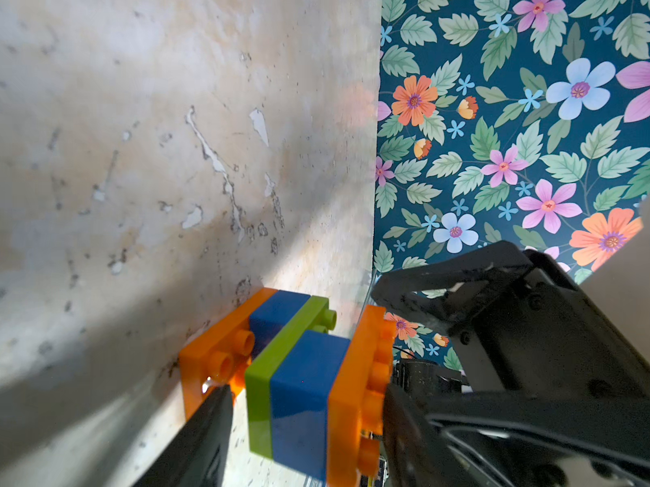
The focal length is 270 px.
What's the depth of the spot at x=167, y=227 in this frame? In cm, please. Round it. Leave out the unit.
9
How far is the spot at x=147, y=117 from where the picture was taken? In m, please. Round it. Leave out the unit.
0.08
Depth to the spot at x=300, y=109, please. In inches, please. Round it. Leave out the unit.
7
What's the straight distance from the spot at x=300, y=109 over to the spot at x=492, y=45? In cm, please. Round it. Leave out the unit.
54
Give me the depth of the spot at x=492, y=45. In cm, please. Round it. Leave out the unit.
53
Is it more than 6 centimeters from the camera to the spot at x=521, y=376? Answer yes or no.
Yes.
